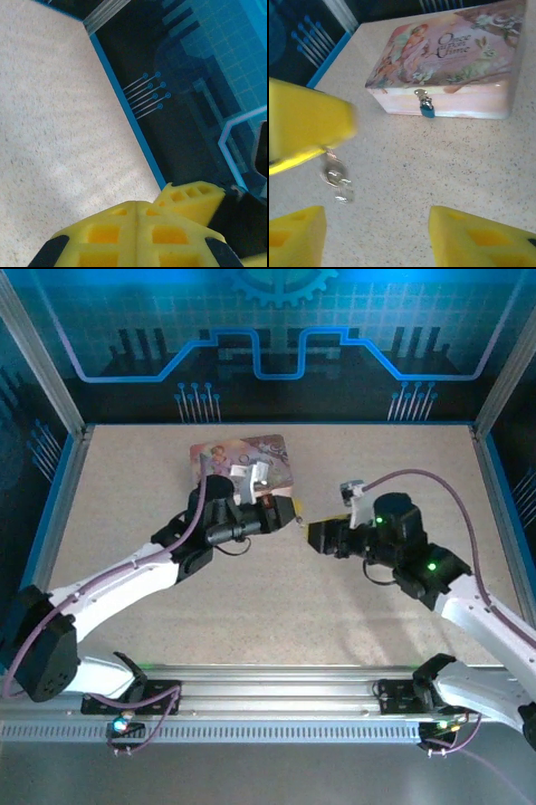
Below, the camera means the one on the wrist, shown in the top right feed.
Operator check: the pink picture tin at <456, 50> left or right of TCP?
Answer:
right
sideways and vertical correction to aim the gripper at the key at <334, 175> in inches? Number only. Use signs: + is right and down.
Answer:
-0.9, -0.2
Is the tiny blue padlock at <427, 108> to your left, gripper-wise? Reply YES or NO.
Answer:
NO
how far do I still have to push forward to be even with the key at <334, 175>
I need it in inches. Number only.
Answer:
0.9
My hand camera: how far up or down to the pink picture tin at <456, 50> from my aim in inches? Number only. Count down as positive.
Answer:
-1.6
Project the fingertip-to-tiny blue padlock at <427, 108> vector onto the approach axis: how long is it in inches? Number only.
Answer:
11.7
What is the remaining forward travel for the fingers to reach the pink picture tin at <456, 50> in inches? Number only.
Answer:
12.0
